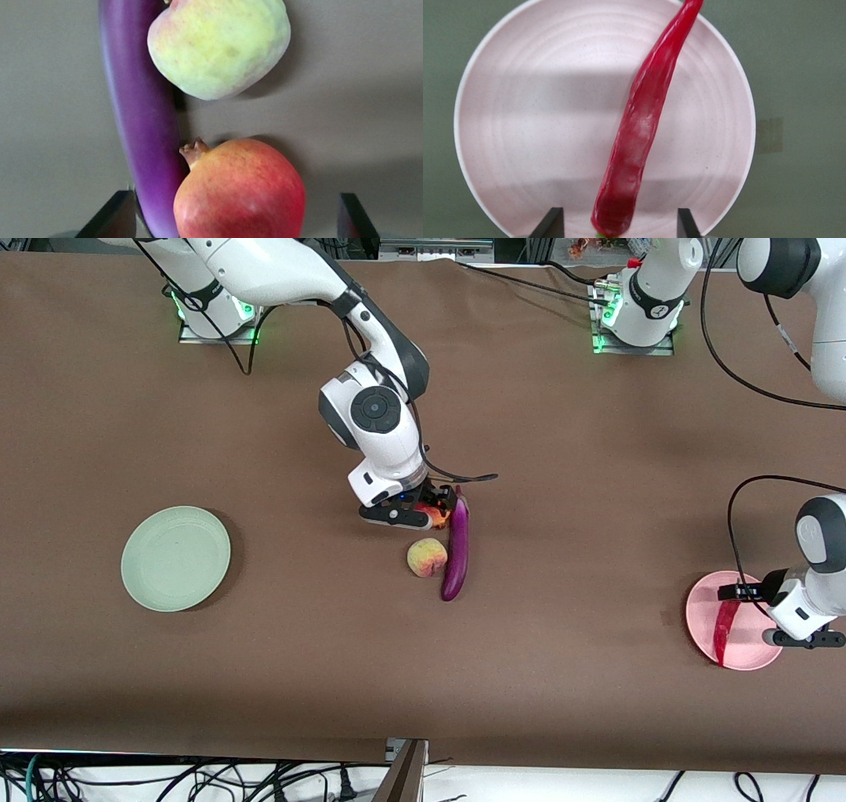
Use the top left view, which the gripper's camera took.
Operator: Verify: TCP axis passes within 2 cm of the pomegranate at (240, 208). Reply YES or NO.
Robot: YES.
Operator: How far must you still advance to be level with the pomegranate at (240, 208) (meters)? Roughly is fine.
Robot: 0.01 m.
